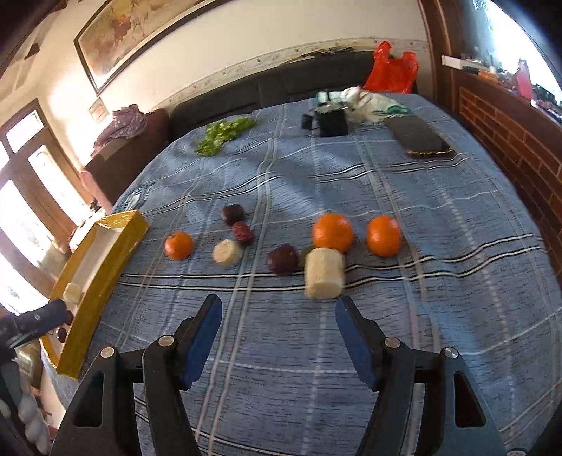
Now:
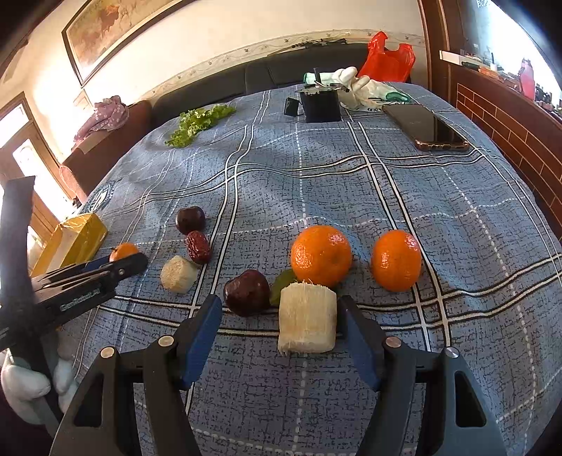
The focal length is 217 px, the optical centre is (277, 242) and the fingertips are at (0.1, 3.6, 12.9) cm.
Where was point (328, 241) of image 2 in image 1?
[338, 223]
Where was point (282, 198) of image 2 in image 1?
[303, 197]
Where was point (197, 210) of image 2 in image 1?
[238, 207]
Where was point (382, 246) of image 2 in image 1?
[373, 227]
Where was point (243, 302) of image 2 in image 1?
[280, 267]
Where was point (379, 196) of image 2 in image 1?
[374, 195]
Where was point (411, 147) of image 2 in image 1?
[403, 156]
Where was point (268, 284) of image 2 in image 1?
[297, 255]
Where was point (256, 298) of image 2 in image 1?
[289, 264]
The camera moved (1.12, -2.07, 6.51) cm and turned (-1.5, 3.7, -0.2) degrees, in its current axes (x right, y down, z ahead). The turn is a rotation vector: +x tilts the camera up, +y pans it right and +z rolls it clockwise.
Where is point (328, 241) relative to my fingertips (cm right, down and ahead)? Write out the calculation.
In image 1: (338, 223)
Lens distortion: small
Corrected for the turn = (338, 223) rotated by (1.5, -3.7, 0.2) degrees = (323, 218)
Shift in y = 218 - 241 = -23 px
Pixels from centre = 218 - 242 = -24 px
Depth = (focal length * move down - pixels from centre * move ahead) / shift = (217 * (-2.07) - (-24) * 6.51) / (-23) = (-449.19 - (-156.24)) / (-23) = -292.95 / (-23) = 12.7 cm
Right of the camera = (x - centre x) * depth / focal length = (328 - 277) * 12.7 / 217 = 3.0 cm
Down from the camera = (y - centre y) * depth / focal length = (241 - 242) * 12.7 / 217 = -0.1 cm
From the fingertips = (right, down, depth) - fingertips = (3.0, -0.1, 12.7) - (0.1, 3.6, 12.9) = (2.9, -3.7, -0.2) cm
Is that point where the fingertips would close? no
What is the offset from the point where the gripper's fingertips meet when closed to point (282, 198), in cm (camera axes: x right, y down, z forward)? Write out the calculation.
In image 1: (303, 197)
Lens distortion: small
Corrected for the turn = (303, 197) rotated by (1.5, -3.7, 0.2) degrees = (289, 191)
Shift in x = 289 - 282 = 7 px, too small to triangulate
Depth by eye: about 17.9 cm
Right of the camera = (x - centre x) * depth / focal length = (282 - 277) * 17.9 / 217 = 0.4 cm
Down from the camera = (y - centre y) * depth / focal length = (198 - 242) * 17.9 / 217 = -3.6 cm
From the fingertips = (right, down, depth) - fingertips = (0.4, -3.6, 17.9) - (0.1, 3.6, 12.9) = (0.3, -7.2, 5.0) cm
Is that point where the fingertips would close? no
